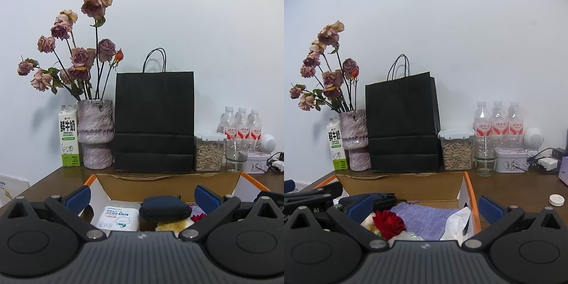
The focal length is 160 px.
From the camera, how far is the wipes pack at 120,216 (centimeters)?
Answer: 23.1 cm.
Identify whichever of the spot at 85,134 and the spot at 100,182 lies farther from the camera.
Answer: The spot at 85,134.
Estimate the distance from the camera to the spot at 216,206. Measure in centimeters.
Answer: 9.9 cm.
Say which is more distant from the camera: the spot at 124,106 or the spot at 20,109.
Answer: The spot at 20,109.
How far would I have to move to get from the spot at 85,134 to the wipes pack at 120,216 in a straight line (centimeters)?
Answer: 36.8 cm.
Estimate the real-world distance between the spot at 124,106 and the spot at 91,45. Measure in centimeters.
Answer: 35.1 cm.
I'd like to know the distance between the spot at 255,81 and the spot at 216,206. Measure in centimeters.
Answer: 69.8 cm.
